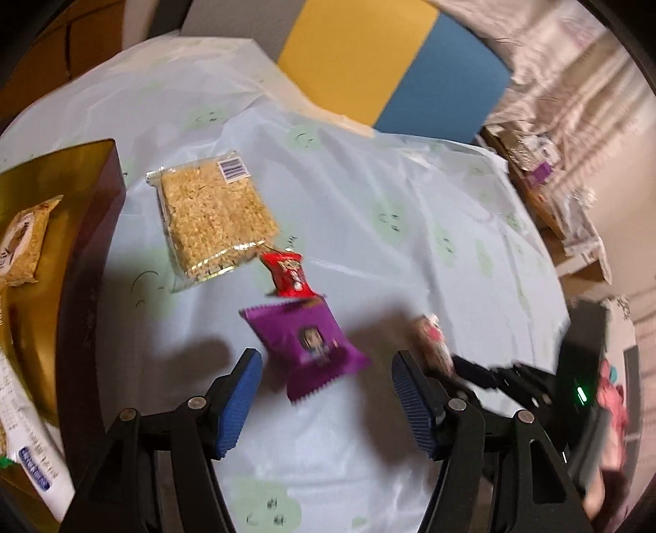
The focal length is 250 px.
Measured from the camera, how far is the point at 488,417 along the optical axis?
0.218 feet

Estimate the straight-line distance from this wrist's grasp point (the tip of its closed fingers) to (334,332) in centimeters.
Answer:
2.1

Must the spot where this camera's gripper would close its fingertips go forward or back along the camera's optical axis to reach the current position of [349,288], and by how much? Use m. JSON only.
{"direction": "forward", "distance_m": 0.074}

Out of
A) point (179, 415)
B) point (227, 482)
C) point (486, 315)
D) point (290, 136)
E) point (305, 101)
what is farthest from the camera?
point (305, 101)

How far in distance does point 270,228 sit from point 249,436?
0.460ft

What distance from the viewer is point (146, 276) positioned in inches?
5.51

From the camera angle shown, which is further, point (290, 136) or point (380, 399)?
point (290, 136)

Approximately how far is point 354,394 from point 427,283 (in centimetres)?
14.2

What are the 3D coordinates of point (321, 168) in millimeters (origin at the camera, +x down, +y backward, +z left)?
(-124, -246, 4)

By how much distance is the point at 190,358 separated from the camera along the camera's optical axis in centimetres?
13.8

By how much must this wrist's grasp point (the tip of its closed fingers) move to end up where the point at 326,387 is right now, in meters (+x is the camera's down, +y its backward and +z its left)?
(0.036, -0.034, -0.001)

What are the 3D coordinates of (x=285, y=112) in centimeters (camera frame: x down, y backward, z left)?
(-22.7, -27.0, 5.2)

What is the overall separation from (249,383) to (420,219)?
0.271 m

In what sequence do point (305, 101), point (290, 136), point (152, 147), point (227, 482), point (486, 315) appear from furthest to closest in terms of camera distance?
point (305, 101) > point (486, 315) > point (290, 136) > point (152, 147) > point (227, 482)

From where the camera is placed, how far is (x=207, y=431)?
0.060 meters

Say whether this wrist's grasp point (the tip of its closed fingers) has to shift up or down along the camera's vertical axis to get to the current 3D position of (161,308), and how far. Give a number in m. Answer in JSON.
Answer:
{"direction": "up", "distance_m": 0.020}

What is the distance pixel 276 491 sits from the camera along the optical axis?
0.394 ft

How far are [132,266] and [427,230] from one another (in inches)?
11.84

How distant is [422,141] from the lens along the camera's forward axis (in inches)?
28.34

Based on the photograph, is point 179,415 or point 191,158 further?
point 191,158

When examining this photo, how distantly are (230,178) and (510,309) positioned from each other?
1.322 ft

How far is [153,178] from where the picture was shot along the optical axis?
0.162 meters

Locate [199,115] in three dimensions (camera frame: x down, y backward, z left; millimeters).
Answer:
(-194, -213, 144)

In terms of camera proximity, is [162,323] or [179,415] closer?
[179,415]

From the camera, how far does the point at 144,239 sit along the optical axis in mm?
147

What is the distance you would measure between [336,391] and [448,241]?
0.795ft

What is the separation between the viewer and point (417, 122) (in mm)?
703
